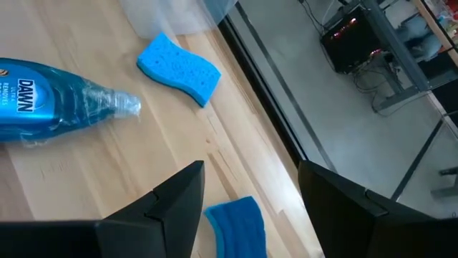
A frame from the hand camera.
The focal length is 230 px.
<question>Measure the sideways offset of the bottle at [49, 100] from the jaws. A rough figure will do.</question>
<answer>17 centimeters to the left or so.</answer>
<question>Project the fingertip-to-bottle at [49, 100] vector onto the approach axis: how long is it? A rough figure will do.</question>
<answer>That'd be 10 centimeters.</answer>
<question>How far up or down in the gripper frame must the TCP shift to be aligned with the bottle at [49, 100]? A rough figure will do.</question>
<answer>Jog 1 centimeter up.</answer>
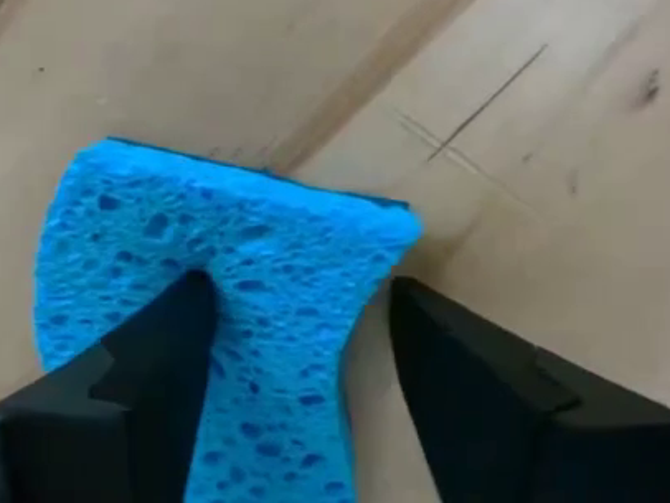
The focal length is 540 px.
<question>Measure the sideways offset of the blue sponge at [218, 314] from the jaws. A rough figure will do.</question>
<answer>2 centimeters to the left or so.</answer>
